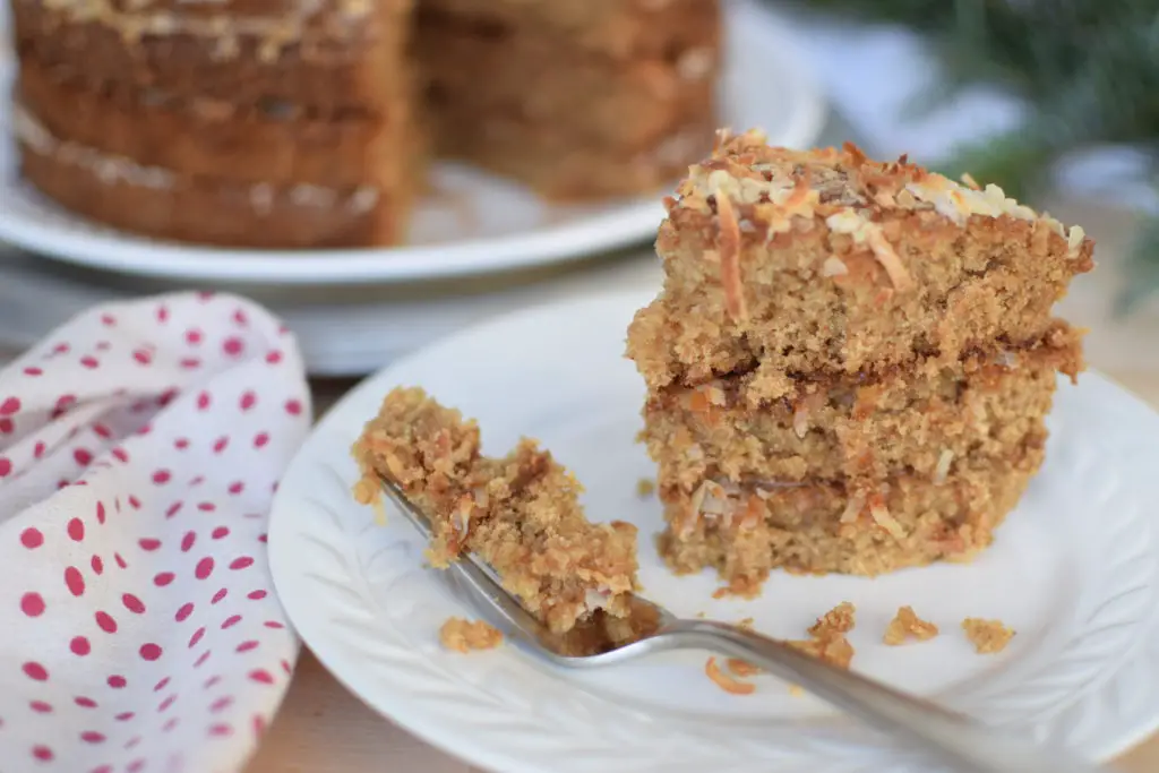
Q: how long the cake layer located at (840, 268) is? Use mm.
A: 86 millimetres.
Q: wondering how long the toasted coconut flake located at (730, 258) is
Use mm.
A: 25 millimetres.
Q: how wide would u say the toasted coconut flake located at (730, 258) is
Use mm.
A: 4 millimetres.
